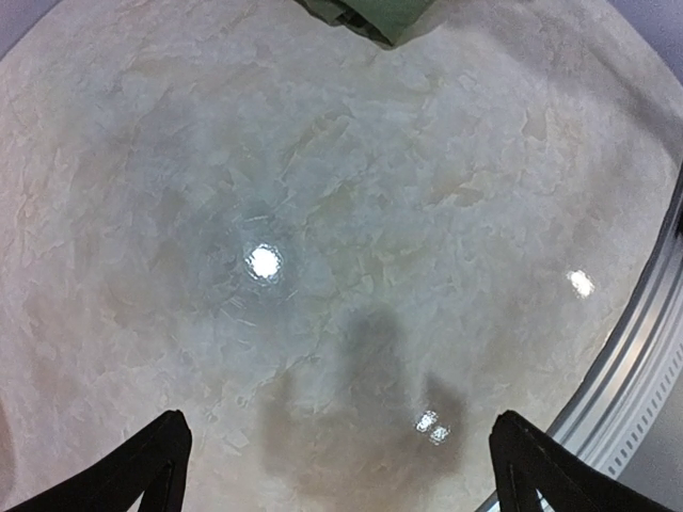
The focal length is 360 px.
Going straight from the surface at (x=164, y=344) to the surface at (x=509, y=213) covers 29.6 centimetres.
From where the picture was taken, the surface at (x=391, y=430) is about 25.3 centimetres away.
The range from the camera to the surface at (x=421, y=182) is 28.0 centimetres.
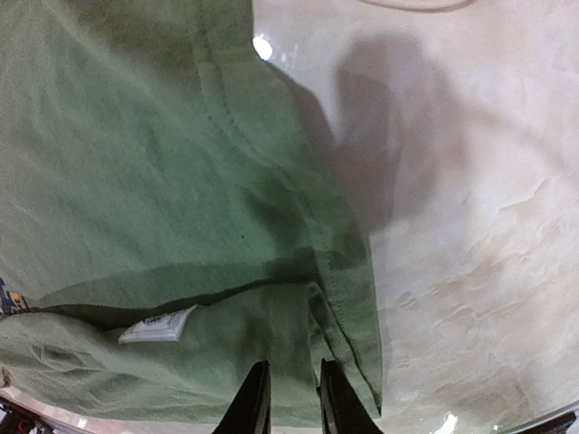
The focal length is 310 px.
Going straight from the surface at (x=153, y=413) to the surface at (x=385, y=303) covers 21.9 centimetres.
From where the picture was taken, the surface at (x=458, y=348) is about 14.4 centimetres away.
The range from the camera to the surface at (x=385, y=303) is 13.3 centimetres.
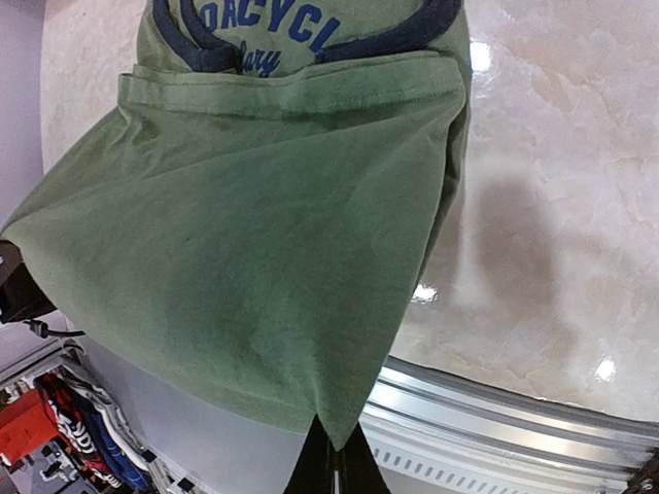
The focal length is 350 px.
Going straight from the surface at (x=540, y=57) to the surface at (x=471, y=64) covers 4.1 centimetres.
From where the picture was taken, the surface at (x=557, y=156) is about 16.5 centimetres away.
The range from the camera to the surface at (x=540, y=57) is 15.1 centimetres.
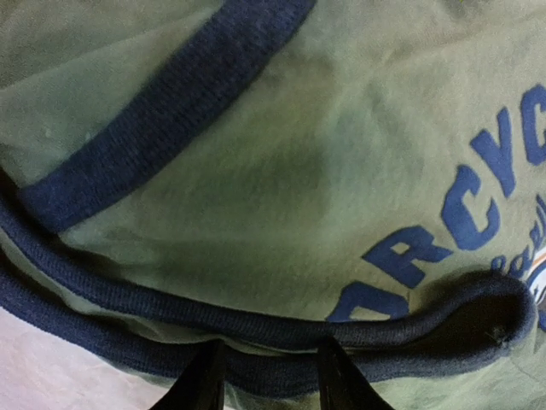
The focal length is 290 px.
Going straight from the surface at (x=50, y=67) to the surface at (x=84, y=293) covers 7.1 centimetres.
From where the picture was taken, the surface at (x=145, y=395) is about 11.2 centimetres away.
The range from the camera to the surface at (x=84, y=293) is 7.9 centimetres.
